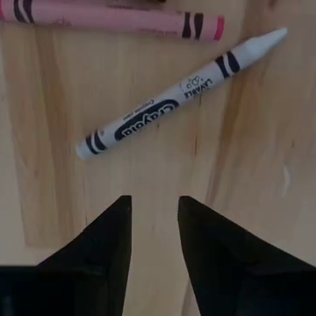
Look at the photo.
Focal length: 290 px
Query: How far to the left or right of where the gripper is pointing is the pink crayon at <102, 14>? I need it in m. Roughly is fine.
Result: That's 0.02 m to the left.
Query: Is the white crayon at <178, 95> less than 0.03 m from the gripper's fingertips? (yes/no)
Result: No.
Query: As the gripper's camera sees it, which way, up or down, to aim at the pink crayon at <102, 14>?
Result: Head up to aim at the pink crayon at <102, 14>.
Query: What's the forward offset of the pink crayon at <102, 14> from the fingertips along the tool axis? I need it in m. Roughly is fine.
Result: The pink crayon at <102, 14>: 0.02 m.
